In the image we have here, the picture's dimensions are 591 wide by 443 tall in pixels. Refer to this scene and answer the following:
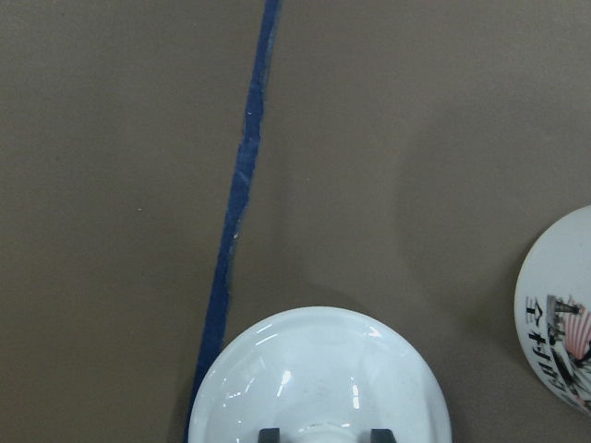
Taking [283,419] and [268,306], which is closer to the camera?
[283,419]

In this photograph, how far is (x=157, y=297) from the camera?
19.8 centimetres

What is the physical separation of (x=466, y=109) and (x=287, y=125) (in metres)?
0.087

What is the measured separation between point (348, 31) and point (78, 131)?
0.450ft

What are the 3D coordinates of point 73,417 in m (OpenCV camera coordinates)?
(-0.101, 0.088, 0.194)

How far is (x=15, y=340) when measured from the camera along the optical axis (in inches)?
7.70

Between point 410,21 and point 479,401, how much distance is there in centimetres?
18.3

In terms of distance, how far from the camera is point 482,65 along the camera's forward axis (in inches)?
8.17

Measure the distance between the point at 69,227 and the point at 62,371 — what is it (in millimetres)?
66

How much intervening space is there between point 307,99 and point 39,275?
0.150m

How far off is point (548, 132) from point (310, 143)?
0.378ft

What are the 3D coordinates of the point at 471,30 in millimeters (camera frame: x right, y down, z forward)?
(86, -94, 208)

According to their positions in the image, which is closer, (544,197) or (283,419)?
(283,419)

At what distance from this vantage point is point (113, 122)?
202 mm

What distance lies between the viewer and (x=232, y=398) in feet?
0.588

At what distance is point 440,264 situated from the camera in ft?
0.661

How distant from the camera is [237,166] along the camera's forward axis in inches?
7.96

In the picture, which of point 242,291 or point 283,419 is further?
point 242,291

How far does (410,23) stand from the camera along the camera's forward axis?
8.19 inches

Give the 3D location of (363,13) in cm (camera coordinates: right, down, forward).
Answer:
(3.3, -10.2, 20.8)

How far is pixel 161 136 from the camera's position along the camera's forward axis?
20.2 centimetres
